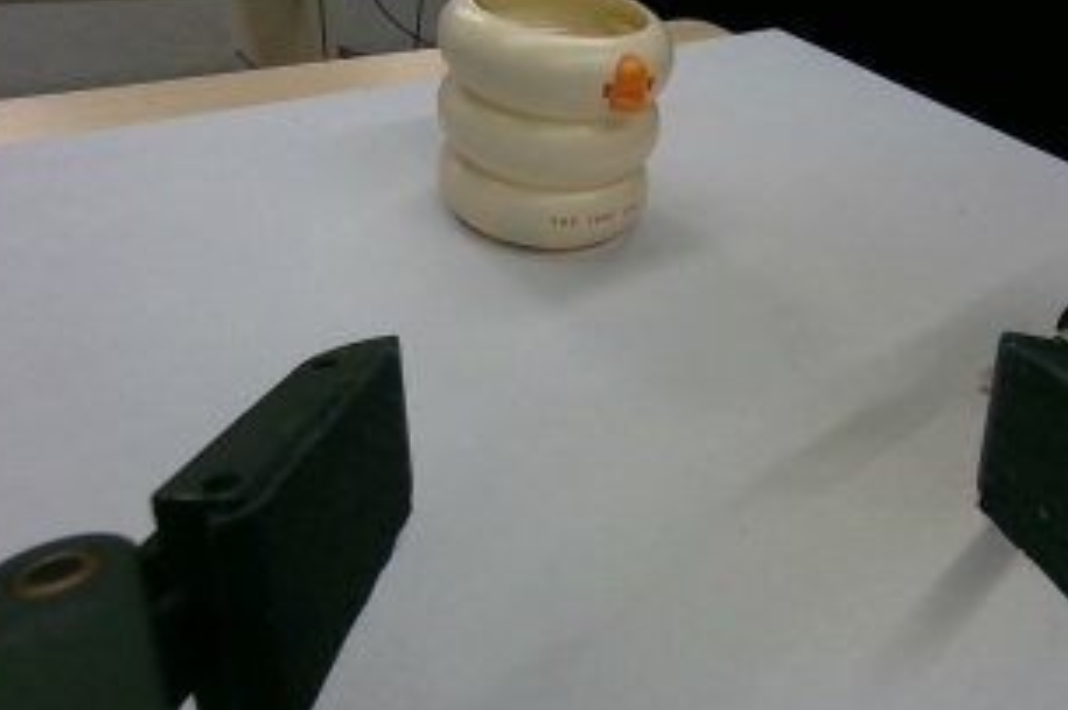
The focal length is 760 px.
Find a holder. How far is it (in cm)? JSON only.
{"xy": [551, 113], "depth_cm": 31.0}
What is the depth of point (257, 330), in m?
0.284
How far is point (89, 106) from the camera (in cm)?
43.0
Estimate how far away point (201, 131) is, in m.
0.392
